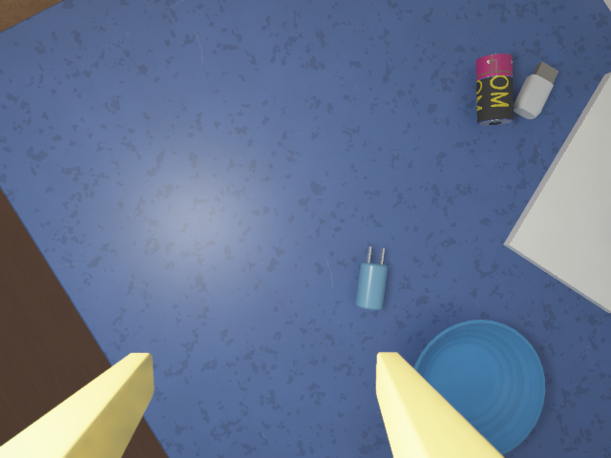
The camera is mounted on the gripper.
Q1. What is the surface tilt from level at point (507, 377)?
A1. 34 degrees

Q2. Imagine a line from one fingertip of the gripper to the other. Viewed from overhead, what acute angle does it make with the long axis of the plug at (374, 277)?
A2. 83 degrees

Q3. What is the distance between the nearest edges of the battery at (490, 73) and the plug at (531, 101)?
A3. 0.9 centimetres

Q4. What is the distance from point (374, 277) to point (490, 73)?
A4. 21.8 centimetres

